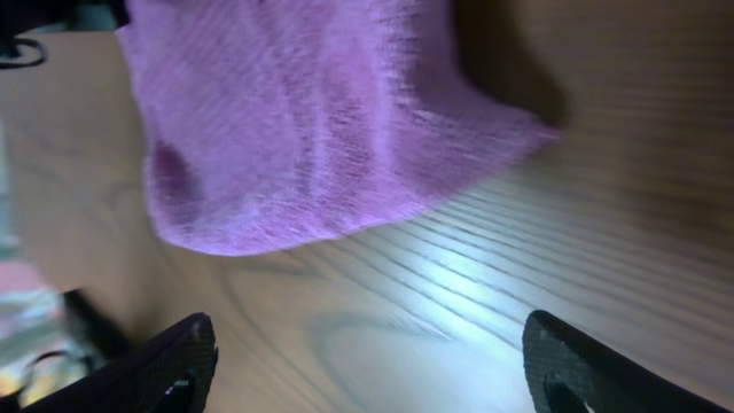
Measure the sideways offset of the cloth @ (322, 125) from the jaws. Left: 2.0 centimetres.
How far away along the pointing direction is the cloth @ (322, 125) from the gripper fingertips? Approximately 10.8 centimetres.
State the up/down offset of the cloth @ (322, 125) from the gripper's pointing line in the gripper's frame. Up: 3.1 centimetres.
